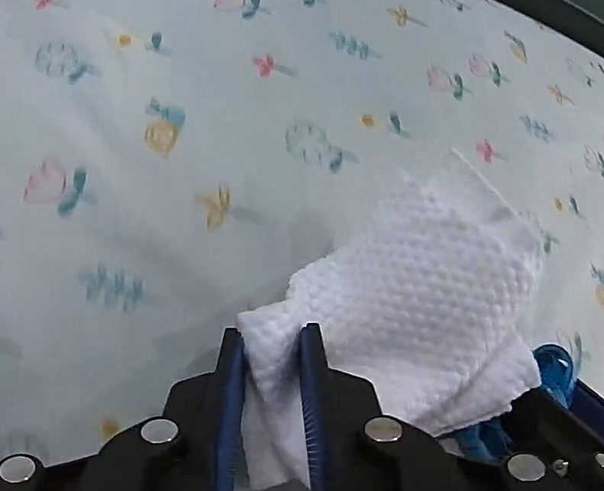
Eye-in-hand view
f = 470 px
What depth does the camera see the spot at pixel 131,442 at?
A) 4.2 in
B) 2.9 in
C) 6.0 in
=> B)
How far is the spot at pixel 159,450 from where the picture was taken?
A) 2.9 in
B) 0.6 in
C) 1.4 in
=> A)
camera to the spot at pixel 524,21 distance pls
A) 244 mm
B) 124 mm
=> A)
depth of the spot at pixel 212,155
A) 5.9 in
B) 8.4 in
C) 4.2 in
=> A)
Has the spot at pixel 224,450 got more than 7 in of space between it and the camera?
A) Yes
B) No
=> B)
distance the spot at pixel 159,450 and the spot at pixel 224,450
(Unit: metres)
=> 0.013 m.
